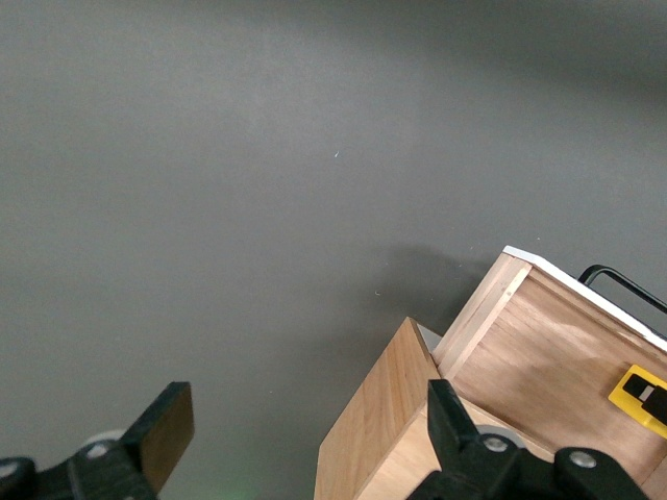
measured distance the cabinet at 386,418 to the drawer at 552,345 (m): 0.207
measured distance the block at 638,391 to the surface at 182,135 (m): 0.635
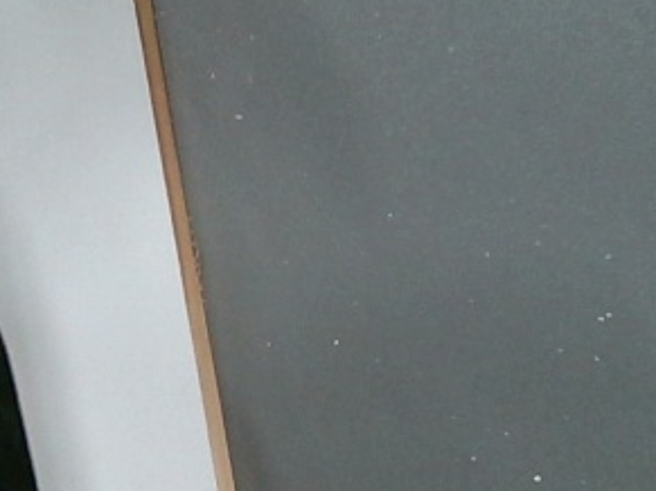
measured distance the surface at 591,411 to the surface at 598,456 (m): 0.015
measured distance the surface at 490,287 to the surface at 596,210 (m): 0.037
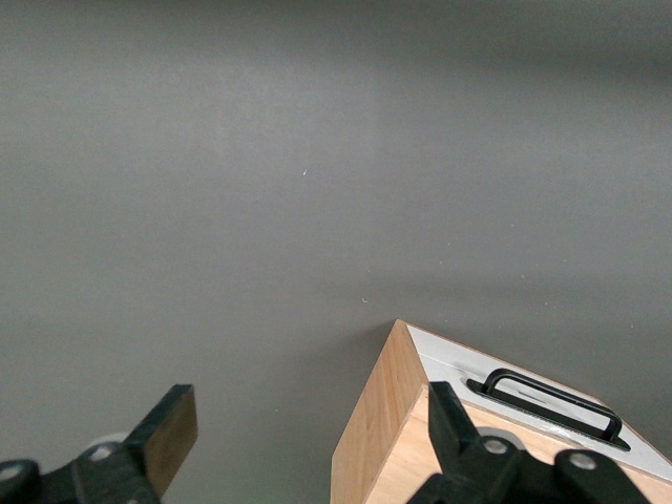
measured distance the cabinet at 420,442 to the surface at 422,270 (m): 0.251
measured distance the surface at 452,339 to the surface at 544,43 (m): 0.426
